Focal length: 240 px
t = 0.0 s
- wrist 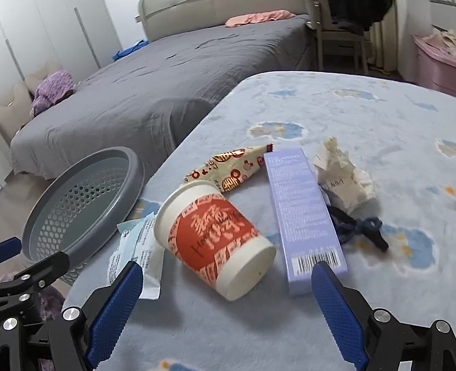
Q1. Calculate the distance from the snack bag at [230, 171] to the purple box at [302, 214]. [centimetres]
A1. 11.0

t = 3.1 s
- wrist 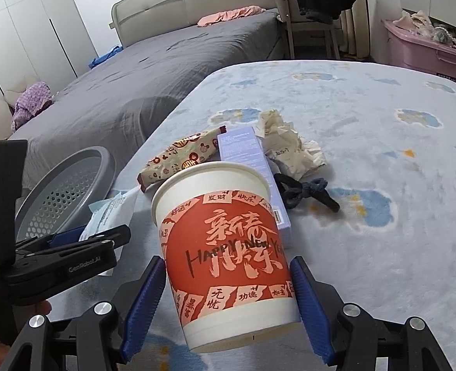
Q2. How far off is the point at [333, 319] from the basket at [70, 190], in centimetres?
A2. 54.1

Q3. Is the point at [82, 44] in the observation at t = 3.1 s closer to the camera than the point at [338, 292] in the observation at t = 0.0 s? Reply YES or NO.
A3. NO

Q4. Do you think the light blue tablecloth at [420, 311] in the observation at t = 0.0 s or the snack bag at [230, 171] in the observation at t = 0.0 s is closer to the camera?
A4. light blue tablecloth

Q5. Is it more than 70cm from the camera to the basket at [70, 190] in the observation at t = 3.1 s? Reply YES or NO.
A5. NO

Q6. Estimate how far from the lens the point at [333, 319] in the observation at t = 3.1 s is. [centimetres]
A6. 6.6

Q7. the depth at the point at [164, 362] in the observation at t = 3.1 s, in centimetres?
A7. 14.0

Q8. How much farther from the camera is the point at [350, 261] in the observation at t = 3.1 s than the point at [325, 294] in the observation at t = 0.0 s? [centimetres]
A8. 7.5

